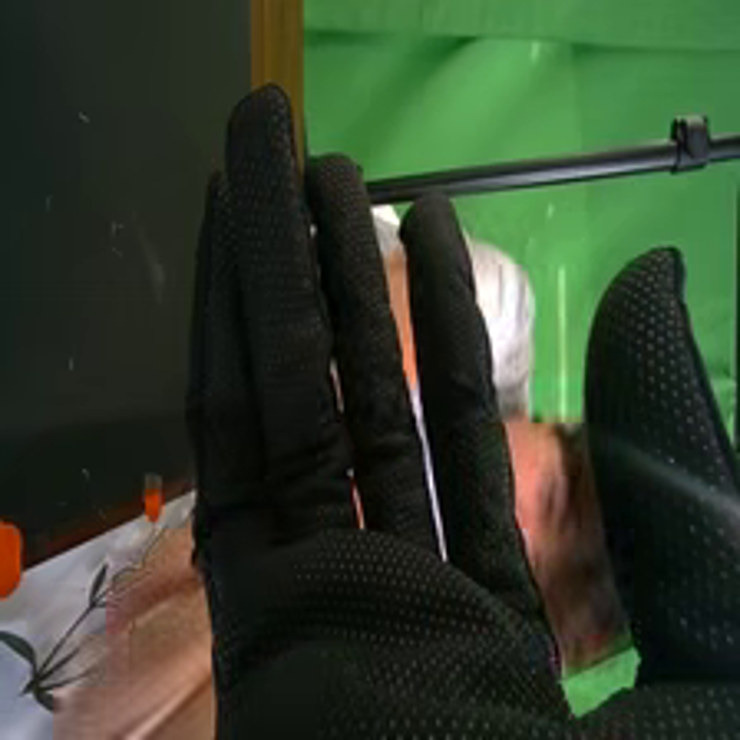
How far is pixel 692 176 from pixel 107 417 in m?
1.55

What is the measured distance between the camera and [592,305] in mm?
1223

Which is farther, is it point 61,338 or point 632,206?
point 632,206

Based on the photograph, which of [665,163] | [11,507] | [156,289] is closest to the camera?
[11,507]

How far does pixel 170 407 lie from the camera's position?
0.825 feet

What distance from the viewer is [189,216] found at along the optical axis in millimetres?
273

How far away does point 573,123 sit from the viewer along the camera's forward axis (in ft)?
3.71

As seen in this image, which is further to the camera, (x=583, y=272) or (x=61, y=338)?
(x=583, y=272)

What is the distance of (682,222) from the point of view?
1.18 meters

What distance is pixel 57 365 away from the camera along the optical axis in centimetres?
18.0

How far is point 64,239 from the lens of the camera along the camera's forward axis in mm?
185

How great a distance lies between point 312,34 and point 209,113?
79.5cm

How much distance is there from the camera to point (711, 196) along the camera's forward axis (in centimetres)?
115.6

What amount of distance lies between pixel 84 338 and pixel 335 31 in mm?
935

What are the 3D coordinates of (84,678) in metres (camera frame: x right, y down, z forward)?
(-0.150, 0.091, 0.191)

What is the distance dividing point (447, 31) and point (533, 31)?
0.26m

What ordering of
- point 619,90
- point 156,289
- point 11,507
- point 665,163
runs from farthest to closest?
point 619,90
point 665,163
point 156,289
point 11,507

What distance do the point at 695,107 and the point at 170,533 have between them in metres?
1.47

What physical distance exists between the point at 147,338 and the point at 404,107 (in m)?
0.96

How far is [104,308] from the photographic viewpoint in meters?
0.20

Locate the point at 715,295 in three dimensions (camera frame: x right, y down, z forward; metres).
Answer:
(1.060, -0.125, 1.149)

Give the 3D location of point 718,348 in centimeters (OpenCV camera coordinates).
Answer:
(106.7, -3.3, 114.5)

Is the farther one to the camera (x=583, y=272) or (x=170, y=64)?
(x=583, y=272)
